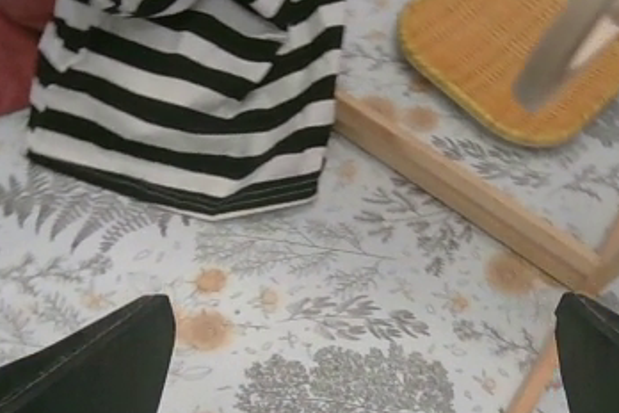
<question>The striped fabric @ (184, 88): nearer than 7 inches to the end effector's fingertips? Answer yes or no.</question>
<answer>no</answer>
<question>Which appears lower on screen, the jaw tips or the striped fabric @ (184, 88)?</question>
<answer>the jaw tips</answer>
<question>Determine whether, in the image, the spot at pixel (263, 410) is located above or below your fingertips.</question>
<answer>below</answer>
